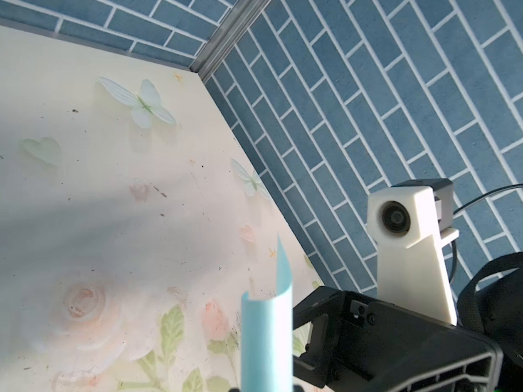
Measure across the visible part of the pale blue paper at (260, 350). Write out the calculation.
Real size ≈ 1.4 cm
Opposite edges: (240, 350), (291, 350)
Size in the image = 291 − 240 = 51 px
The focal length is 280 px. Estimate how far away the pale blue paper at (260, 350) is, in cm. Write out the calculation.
Distance from the camera = focal length × real size / size in the image = 280 × 1.4 / 51 = 7.7 cm
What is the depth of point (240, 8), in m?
0.53
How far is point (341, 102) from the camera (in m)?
0.53
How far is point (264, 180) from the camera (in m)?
0.65
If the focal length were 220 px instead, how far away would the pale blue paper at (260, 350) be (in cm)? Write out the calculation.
Distance from the camera = focal length × real size / size in the image = 220 × 1.4 / 51 = 6.0 cm
